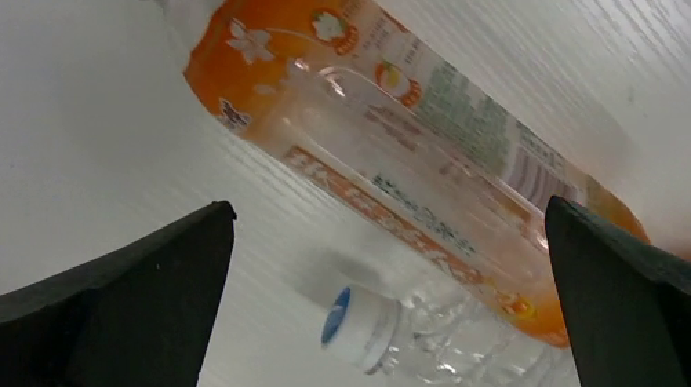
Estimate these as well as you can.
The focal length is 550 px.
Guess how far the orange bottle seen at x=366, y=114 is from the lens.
6.7 inches
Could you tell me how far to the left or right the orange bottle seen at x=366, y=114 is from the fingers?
0.3 inches left
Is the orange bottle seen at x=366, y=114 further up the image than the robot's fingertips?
yes
